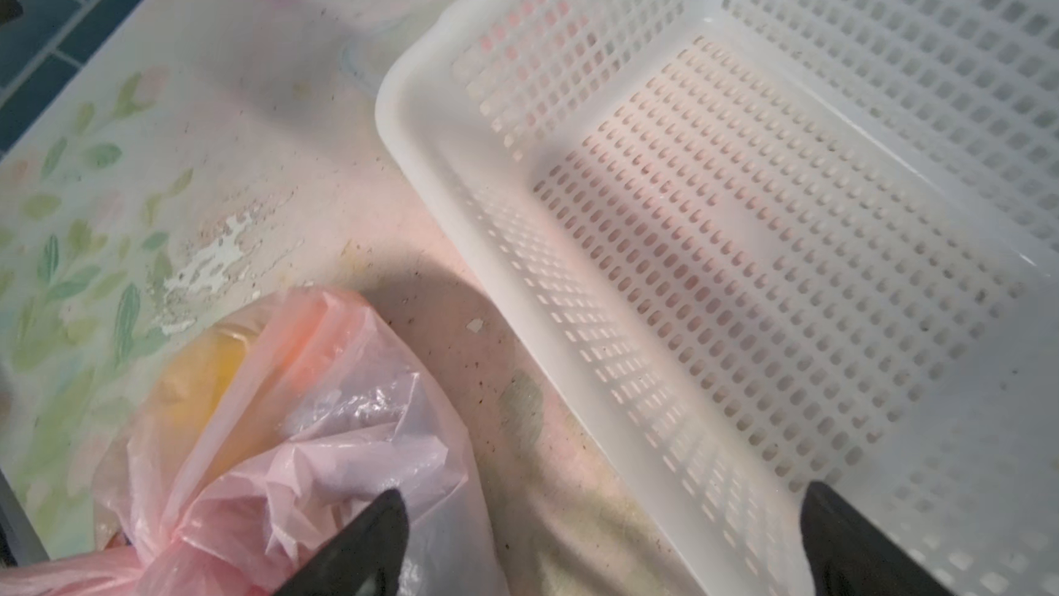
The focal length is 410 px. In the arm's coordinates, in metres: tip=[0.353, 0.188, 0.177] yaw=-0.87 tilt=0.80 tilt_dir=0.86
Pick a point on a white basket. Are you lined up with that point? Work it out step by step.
White basket: at (412, 153)
Going straight down, the gripper lands at: (614, 471)
Error right in the picture ~ -0.093 m
Error up in the picture ~ 0.123 m
Picture right, in the arm's axes = (cos(yaw), sin(yaw)) = (cos(-0.87), sin(-0.87)) = (0.645, -0.764)
Picture up, in the arm's axes = (-sin(yaw), cos(yaw)) = (0.764, 0.645)
Move = error right * picture right + error up * picture up = -0.093 * (0.645, -0.764) + 0.123 * (0.764, 0.645) = (0.034, 0.150) m
New position = tip + move = (0.353, 0.188) + (0.034, 0.150) = (0.387, 0.338) m
Length of the move = sqrt(0.034**2 + 0.150**2) = 0.154 m
Lined up (within 0.02 m)? 0.154 >= 0.02, so no
